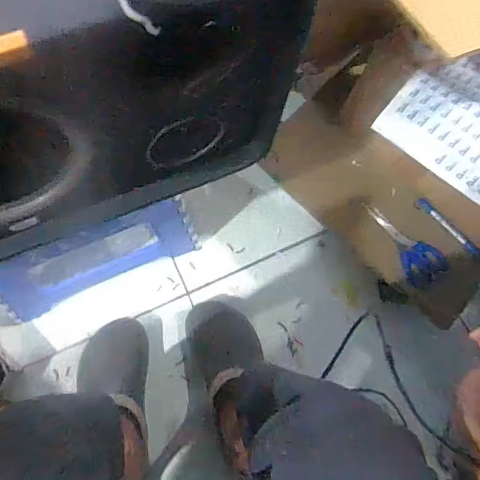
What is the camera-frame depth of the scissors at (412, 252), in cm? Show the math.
Edge pixels: (366, 210), (448, 264)
Real size across the line of sight ≈ 15.8 cm
Apparent size = √((448 − 366)² + (264 − 210)²) = 98 px
Focal length ≈ 440 px
Depth = focal length × real size ÷ apparent size = 440 × 15.8 ÷ 98 = 70.9 cm
